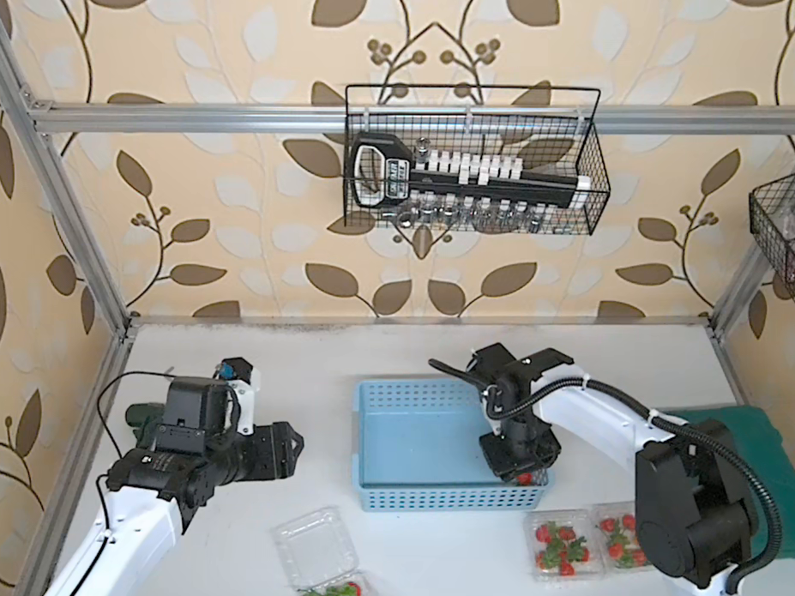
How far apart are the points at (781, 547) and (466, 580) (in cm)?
46.0
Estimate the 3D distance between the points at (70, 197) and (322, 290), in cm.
45.9
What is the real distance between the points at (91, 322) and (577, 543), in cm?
95.6
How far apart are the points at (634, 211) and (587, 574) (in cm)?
60.6
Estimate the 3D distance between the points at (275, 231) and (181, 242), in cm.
17.4
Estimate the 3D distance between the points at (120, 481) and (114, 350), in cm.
77.8
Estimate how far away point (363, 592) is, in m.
0.881
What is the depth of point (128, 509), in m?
0.539
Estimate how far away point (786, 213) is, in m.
0.886
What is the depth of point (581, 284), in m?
1.209
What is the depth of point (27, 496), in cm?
98.9
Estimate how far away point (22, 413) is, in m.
0.971
